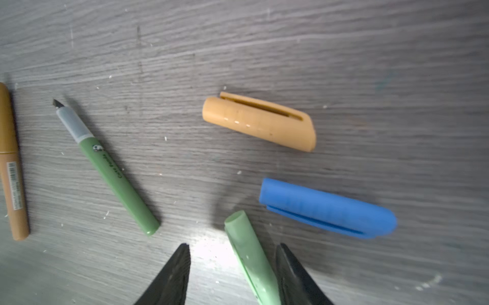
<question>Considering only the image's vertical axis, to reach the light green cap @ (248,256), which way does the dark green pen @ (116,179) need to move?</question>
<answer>Down.</answer>
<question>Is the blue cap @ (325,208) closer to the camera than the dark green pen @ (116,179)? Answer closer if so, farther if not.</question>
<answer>Closer.</answer>
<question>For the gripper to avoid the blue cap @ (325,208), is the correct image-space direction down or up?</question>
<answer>Down.</answer>
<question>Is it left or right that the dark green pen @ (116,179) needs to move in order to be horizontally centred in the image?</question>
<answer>Right.</answer>
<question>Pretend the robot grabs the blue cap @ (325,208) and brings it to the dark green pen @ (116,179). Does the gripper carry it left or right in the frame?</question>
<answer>Left.</answer>
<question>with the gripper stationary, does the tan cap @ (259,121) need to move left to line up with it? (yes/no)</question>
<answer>Yes.</answer>
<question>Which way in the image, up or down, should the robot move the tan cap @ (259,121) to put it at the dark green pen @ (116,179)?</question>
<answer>Down.</answer>
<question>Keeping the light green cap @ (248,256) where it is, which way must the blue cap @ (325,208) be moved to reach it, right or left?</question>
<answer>Left.</answer>
